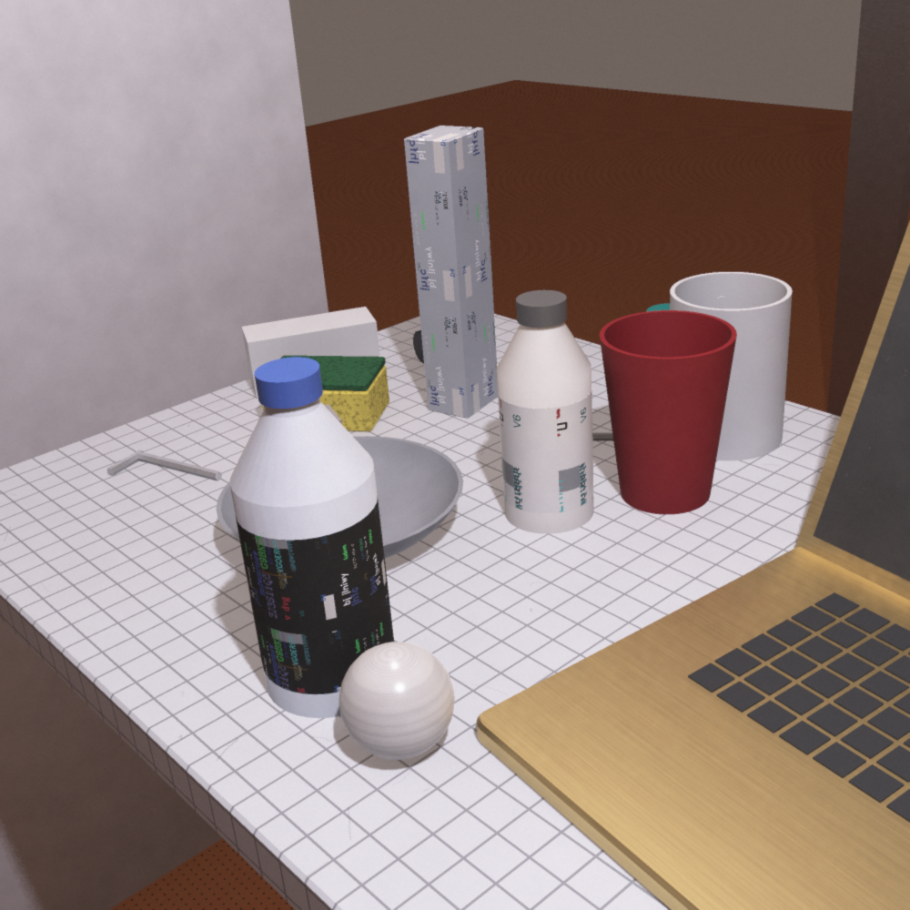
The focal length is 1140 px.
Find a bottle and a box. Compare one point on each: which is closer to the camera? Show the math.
Bottle: pixel (308, 541), depth ≈ 52.5 cm
Box: pixel (453, 267), depth ≈ 82.5 cm
Compare the depths: 52.5 < 82.5
Closer: bottle
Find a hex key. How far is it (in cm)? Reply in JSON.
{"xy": [165, 464], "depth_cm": 83.5}
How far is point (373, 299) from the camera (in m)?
3.329
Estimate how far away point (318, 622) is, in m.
0.545
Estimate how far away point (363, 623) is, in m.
0.557
